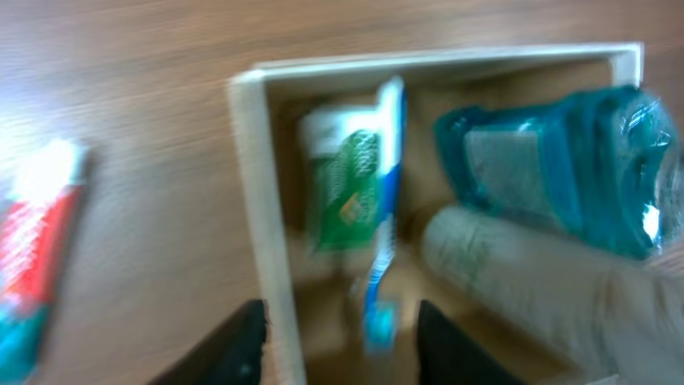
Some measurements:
Advance the TCP 20 cm along its approach direction: would it remain short of the toothpaste tube located at (48, 180)?
No.
lateral delta fingertips to the toothpaste tube located at (48, 180)
Left by 16.3 cm.
